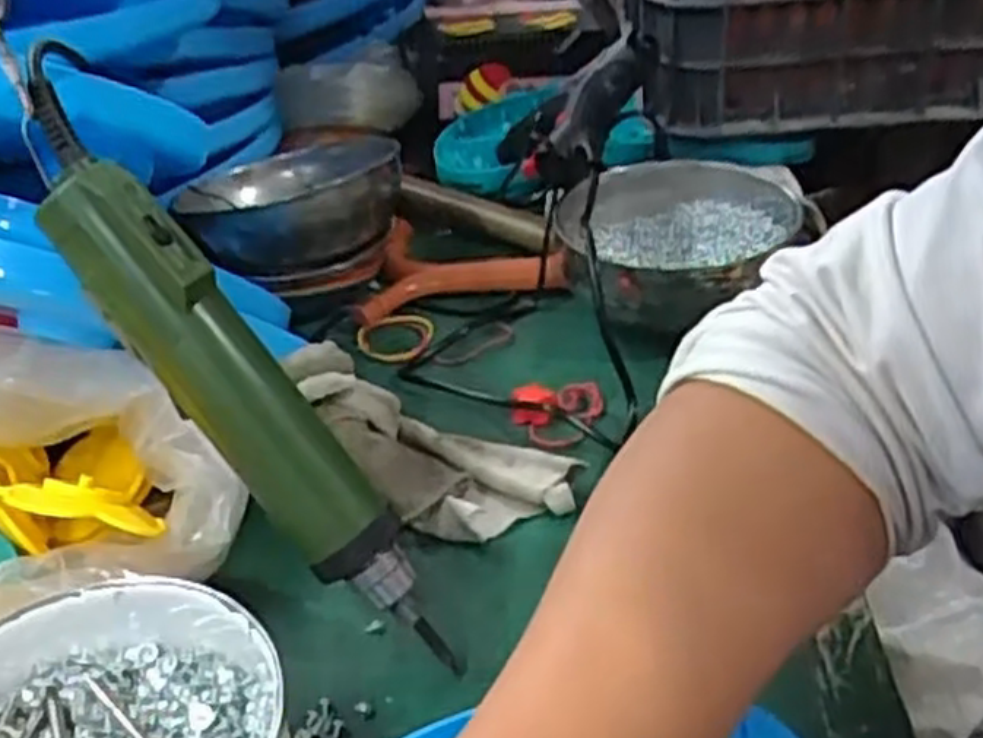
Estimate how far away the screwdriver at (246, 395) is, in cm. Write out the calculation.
Opposite edges: (26, 64), (454, 671)
Physical size parallel to the image plane ≈ 30.2 cm
Size in pixels = √((454 − 26)² + (671 − 64)²) = 743 px
Focal length ≈ 1050 px
Distance from the camera = focal length × physical size ÷ size in pixels = 1050 × 30.2 ÷ 743 = 42.7 cm
